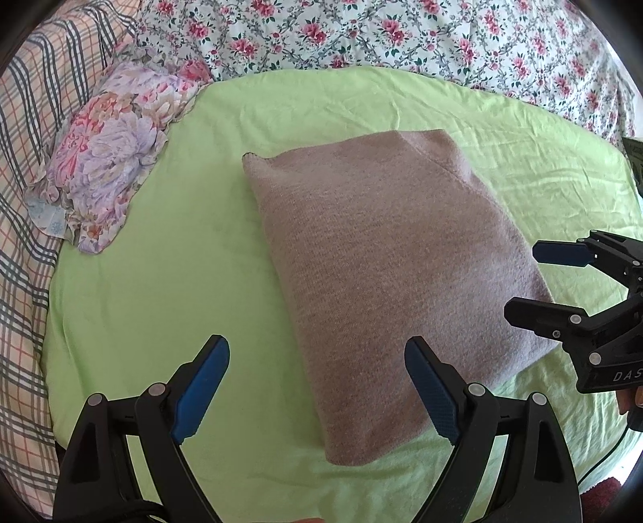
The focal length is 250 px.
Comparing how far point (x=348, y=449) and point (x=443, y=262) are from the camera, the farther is point (x=443, y=262).
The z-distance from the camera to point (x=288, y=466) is 15.9 cm.
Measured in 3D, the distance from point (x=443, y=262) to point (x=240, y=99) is 44.2 cm.
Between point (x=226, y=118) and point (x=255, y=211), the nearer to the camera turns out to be point (x=255, y=211).
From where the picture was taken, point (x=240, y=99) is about 36.9 cm away.
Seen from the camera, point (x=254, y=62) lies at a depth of 36.7 cm.
